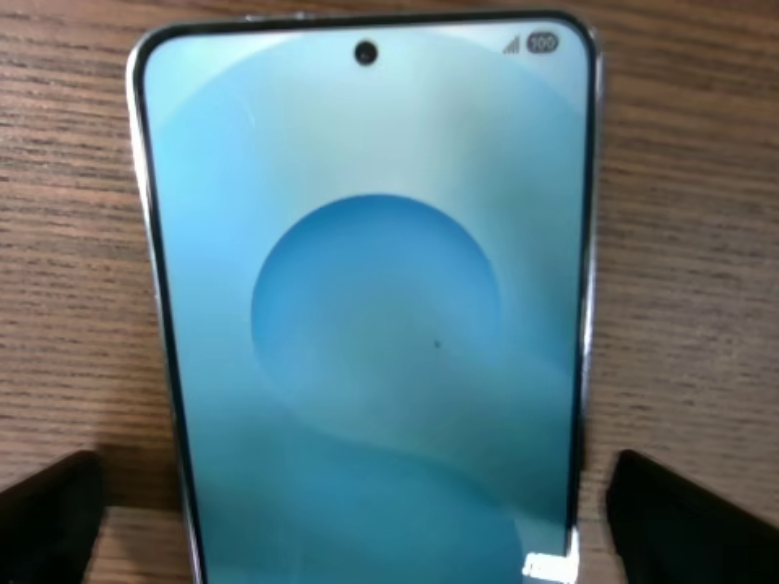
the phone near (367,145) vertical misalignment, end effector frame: 6 cm up
